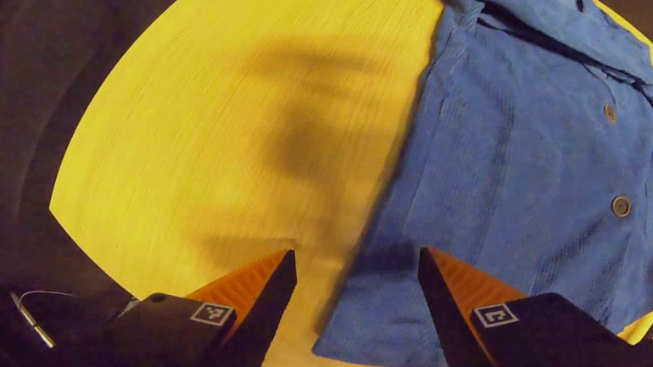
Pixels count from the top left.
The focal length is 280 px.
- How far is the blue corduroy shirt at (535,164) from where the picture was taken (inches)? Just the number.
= 6.1
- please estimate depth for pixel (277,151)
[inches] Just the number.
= 7.0
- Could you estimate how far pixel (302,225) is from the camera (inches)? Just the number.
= 6.6
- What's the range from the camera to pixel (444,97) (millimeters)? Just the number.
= 170
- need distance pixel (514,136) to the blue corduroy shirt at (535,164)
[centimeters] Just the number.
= 2.9
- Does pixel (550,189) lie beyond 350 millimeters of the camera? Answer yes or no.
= no
